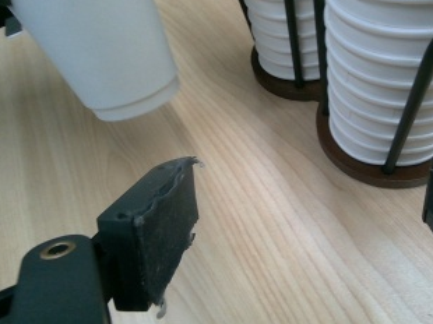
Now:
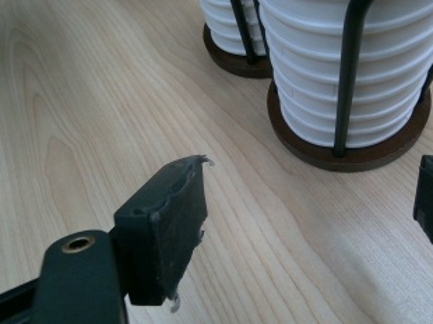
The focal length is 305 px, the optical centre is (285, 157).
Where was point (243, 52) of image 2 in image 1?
[292, 77]
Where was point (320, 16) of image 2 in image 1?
[394, 50]
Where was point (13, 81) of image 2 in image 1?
[73, 102]
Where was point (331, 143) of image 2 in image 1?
[383, 161]
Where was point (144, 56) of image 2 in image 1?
[194, 80]
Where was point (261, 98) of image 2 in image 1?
[309, 119]
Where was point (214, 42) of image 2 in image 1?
[262, 68]
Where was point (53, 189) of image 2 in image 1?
hidden
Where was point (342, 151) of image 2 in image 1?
[392, 169]
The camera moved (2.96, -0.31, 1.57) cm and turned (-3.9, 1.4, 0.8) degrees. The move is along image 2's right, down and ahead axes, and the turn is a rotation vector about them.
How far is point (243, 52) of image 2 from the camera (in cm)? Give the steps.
Same point in image 1: (292, 77)
Lens distortion: small
Without the rotation = (292, 77) rotated by (3.9, -1.4, -0.8) degrees = (283, 54)
Disparity in x = 283 - 243 = 40 px
Pixels from centre = 283 - 285 = -2 px
Depth = (focal length × move right - pixels from centre × move ahead) / disparity = (305 × 2.96 - (-2) × 1.57) / 40 = (902.8 - (-3.14)) / 40 = 905.94 / 40 = 22.6 cm
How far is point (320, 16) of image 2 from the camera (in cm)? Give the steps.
Same point in image 1: (394, 50)
Lens distortion: small
Without the rotation = (394, 50) rotated by (3.9, -1.4, -0.8) degrees = (387, 26)
Disparity in x = 387 - 320 = 67 px
Pixels from centre = 387 - 285 = 102 px
Depth = (focal length × move right - pixels from centre × move ahead) / disparity = (305 × 2.96 - 102 × 1.57) / 67 = (902.8 - 160.14) / 67 = 742.66 / 67 = 11.1 cm
